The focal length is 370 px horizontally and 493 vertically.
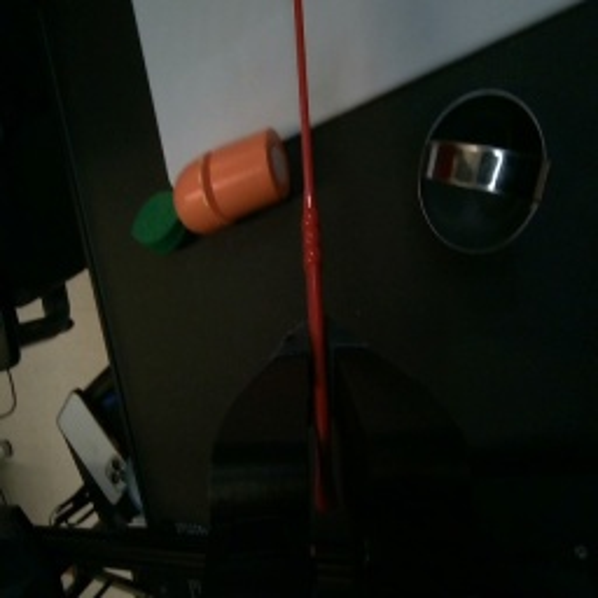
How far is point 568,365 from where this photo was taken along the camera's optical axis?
0.630 ft

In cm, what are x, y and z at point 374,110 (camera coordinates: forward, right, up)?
(20.9, 4.2, 8.1)

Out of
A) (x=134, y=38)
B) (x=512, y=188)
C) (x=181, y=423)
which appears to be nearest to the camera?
(x=512, y=188)

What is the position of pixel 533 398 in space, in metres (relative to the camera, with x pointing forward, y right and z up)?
(0.201, 0.129, -0.041)

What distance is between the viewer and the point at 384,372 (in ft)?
0.324

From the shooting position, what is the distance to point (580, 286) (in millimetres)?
184

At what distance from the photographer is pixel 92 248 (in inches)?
12.49

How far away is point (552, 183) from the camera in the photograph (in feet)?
0.598

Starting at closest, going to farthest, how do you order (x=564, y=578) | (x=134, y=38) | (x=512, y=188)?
(x=512, y=188) → (x=564, y=578) → (x=134, y=38)

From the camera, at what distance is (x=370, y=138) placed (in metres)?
0.212

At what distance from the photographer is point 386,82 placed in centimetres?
20.3

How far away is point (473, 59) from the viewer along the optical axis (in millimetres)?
187

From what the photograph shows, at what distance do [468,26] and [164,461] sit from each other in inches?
12.86

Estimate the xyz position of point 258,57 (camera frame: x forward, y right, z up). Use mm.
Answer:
(229, -27, 115)

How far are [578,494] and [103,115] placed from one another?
372 mm

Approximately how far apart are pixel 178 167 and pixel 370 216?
0.470 ft

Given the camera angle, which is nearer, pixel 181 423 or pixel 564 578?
pixel 564 578

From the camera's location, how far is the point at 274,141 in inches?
8.55

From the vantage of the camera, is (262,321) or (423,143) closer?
(423,143)

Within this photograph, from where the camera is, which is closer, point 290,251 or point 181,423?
point 290,251

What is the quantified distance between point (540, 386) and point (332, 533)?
0.159 metres

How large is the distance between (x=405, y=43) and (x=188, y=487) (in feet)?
0.983
